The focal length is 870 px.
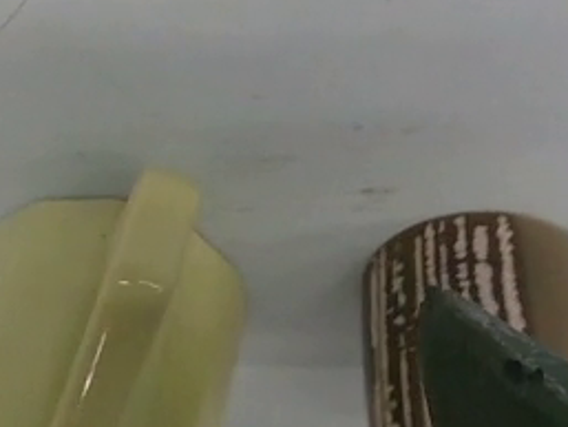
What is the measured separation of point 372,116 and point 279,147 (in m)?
0.026

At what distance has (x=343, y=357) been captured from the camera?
286 millimetres

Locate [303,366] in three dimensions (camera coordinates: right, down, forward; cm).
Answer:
(0.6, 5.1, 29.1)

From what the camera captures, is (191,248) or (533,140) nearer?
(533,140)

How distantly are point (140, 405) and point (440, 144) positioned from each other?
0.098 metres

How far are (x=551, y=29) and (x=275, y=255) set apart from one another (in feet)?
0.331

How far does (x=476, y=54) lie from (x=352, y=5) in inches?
1.21

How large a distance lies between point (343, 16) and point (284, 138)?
39mm

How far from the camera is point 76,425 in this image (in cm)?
18.9

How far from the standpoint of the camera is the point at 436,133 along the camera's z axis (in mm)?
218

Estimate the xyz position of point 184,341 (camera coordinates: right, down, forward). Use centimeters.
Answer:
(-2.6, 3.3, 22.2)

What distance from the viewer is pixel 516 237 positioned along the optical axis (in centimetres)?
22.7

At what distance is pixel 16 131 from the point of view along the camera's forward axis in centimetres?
23.2

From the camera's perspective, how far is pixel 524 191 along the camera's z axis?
0.746ft

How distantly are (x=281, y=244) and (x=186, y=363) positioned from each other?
4.9 centimetres

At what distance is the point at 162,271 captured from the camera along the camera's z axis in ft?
0.650

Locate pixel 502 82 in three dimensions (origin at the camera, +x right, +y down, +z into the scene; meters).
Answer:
(0.050, -0.030, 0.205)

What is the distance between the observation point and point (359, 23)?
0.648 feet

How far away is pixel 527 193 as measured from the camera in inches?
8.98
